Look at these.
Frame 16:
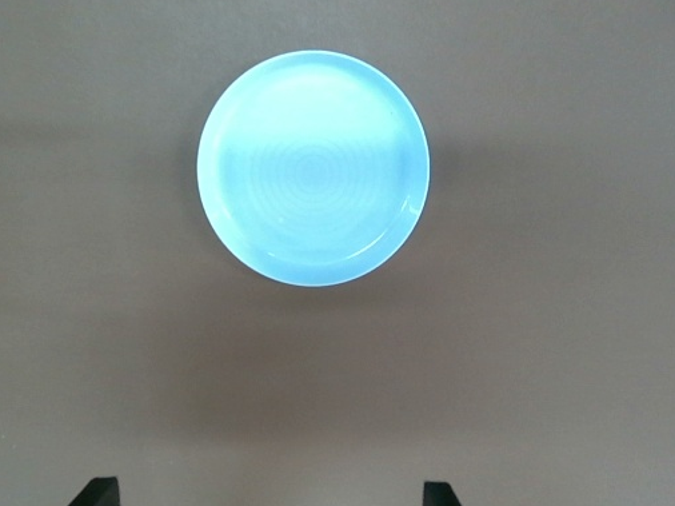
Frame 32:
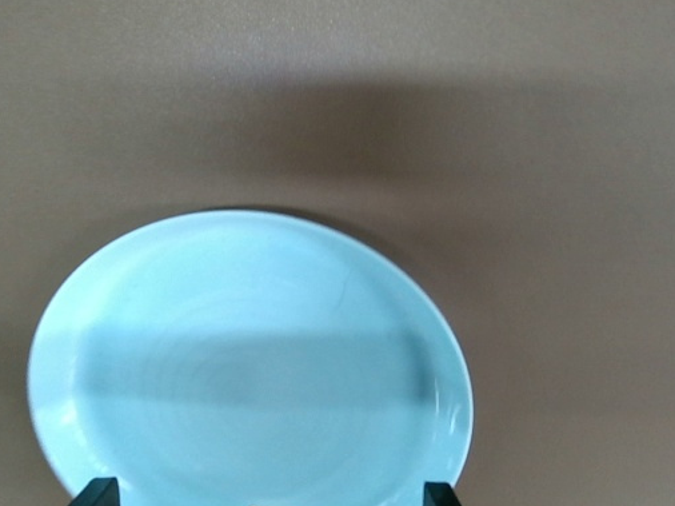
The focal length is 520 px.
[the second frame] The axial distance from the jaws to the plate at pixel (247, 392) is 7.0cm.
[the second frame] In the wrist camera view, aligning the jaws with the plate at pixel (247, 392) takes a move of 1.7cm left and 1.4cm up.
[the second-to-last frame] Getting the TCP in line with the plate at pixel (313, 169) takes 1.7cm right and 14.2cm up.
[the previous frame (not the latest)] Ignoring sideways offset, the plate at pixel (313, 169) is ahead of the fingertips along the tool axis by 28.2cm.
